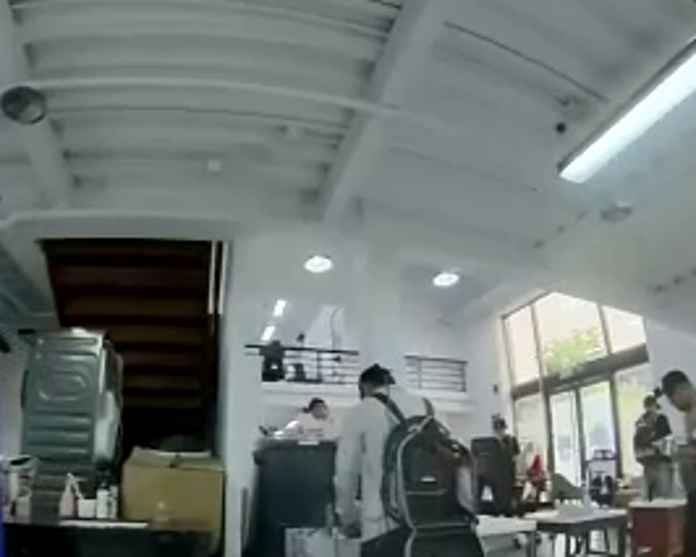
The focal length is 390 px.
depth of the surface at (x=438, y=166)
A) 4.8 feet B) 15.5 feet C) 8.6 feet
Answer: C
depth of the surface at (x=150, y=294)
A) 9.8 feet B) 14.9 feet C) 22.6 feet
Answer: A
depth of the surface at (x=393, y=286)
A) 5.5 feet B) 8.9 feet
Answer: B
depth of the surface at (x=85, y=359)
A) 6.7 feet B) 3.2 feet C) 1.5 feet D) 0.7 feet
Answer: A
